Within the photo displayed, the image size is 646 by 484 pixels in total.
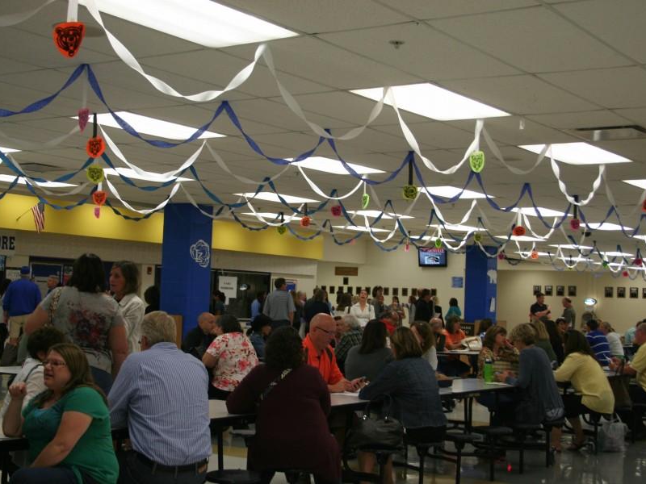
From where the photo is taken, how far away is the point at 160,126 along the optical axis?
9067 millimetres

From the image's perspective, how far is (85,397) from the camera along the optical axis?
3805mm

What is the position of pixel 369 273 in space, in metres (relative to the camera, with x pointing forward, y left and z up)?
(28.56, -1.48, -0.99)

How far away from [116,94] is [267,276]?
15953 mm

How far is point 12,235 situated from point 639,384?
12.0m

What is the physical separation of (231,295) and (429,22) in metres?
17.3

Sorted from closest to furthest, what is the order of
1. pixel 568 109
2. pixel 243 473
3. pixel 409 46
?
pixel 243 473, pixel 409 46, pixel 568 109

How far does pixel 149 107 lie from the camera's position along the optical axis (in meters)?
8.10

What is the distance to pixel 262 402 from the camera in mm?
4907

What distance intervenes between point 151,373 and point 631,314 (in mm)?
32450

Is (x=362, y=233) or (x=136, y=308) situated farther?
(x=362, y=233)

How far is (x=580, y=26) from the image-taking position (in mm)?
5147

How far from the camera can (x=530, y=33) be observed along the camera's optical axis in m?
5.31

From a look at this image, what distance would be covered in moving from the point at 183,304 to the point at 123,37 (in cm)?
1063

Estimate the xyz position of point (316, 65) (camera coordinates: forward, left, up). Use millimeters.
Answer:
(6286, 48, 1237)

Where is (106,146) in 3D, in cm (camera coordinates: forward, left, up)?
(963, 231, 102)

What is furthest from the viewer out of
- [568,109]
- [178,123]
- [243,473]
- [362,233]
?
[362,233]

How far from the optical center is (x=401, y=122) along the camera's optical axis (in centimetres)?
712

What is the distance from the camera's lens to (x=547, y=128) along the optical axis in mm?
8250

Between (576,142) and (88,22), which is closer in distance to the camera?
(88,22)

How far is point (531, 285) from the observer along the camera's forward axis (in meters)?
34.9

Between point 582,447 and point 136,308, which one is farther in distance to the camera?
point 582,447

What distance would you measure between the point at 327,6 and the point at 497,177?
282 inches
